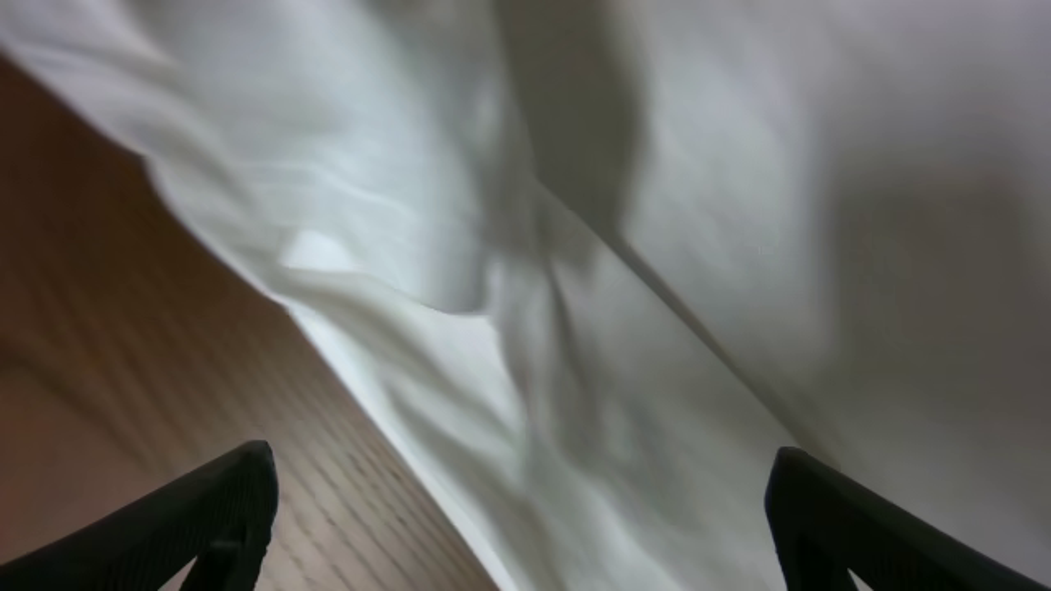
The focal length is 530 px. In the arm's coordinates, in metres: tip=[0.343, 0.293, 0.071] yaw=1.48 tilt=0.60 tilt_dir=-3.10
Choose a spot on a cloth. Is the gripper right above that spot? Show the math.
Cloth: at (665, 286)
Where the gripper would land: (541, 443)
Offset right in the image ≈ 0.041 m
Offset up in the image ≈ 0.050 m
Image right, in the arm's axes = (cos(yaw), sin(yaw)) = (cos(1.48), sin(1.48)) = (0.091, 0.996)
Image up, in the arm's axes = (-sin(yaw), cos(yaw)) = (-0.996, 0.091)
Move = offset right × image right + offset up × image up = 0.041 × (0.091, 0.996) + 0.050 × (-0.996, 0.091) = (-0.046, 0.045) m
Goal = tip + move = (0.343, 0.293) + (-0.046, 0.045) = (0.297, 0.338) m
Length of the move = √((-0.046)² + 0.045²) = 0.064 m
Lined up (within 0.02 m)? 0.064 ≥ 0.02, so no
